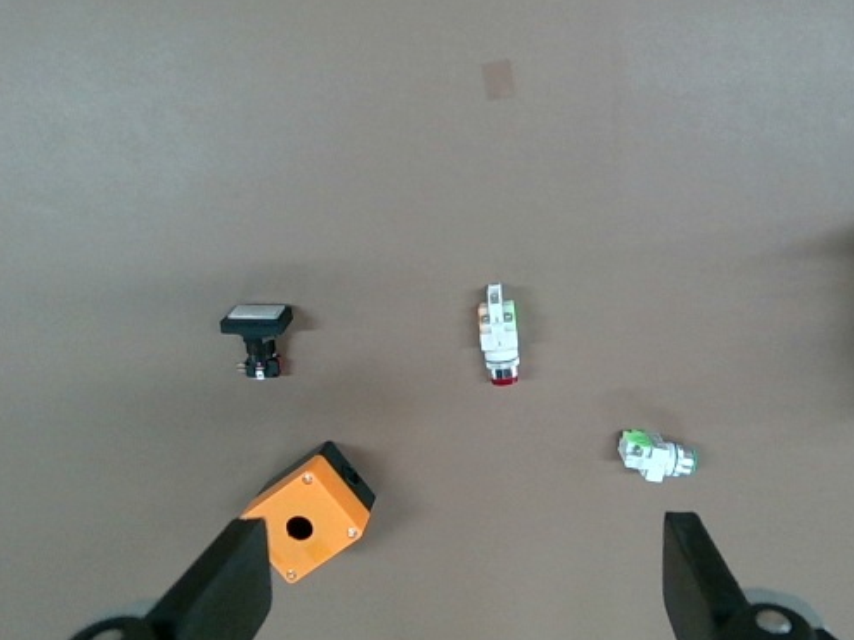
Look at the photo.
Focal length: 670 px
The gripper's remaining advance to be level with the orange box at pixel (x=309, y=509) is thirty-six centimetres.
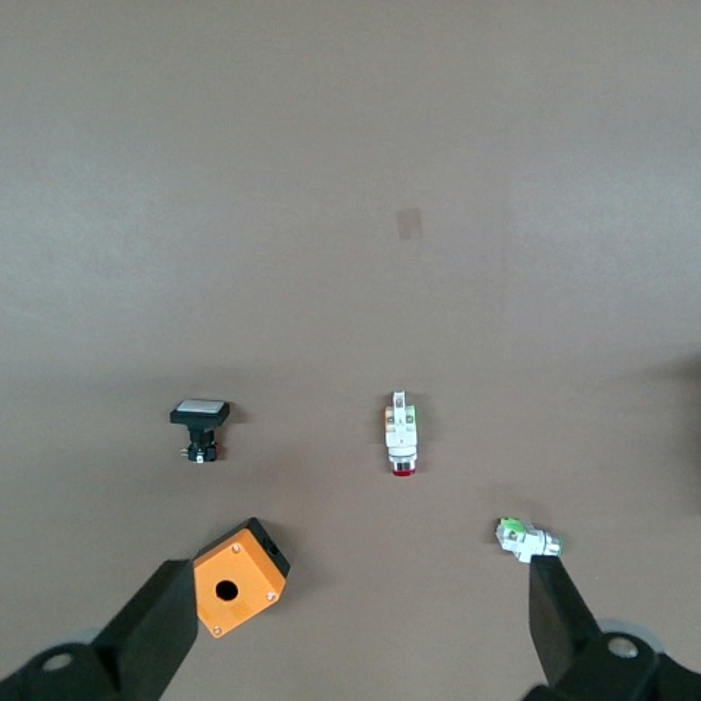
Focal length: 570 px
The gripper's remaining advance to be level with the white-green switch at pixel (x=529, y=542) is thirty-nine centimetres.
